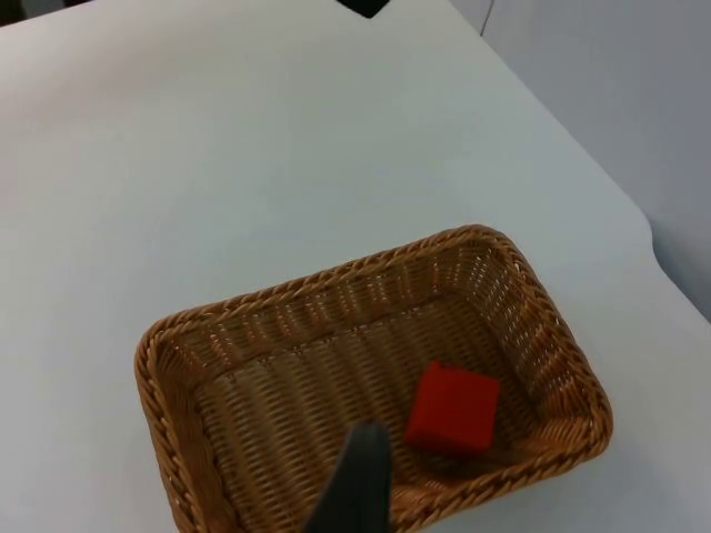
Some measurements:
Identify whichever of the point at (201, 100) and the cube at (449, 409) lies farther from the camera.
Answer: the point at (201, 100)
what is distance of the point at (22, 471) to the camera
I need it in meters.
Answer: 0.463 meters
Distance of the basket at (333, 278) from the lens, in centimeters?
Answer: 48.8 centimeters
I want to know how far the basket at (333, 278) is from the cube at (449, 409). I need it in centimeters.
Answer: 12.3 centimeters
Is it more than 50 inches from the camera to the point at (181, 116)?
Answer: no
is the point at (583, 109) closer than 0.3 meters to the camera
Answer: no
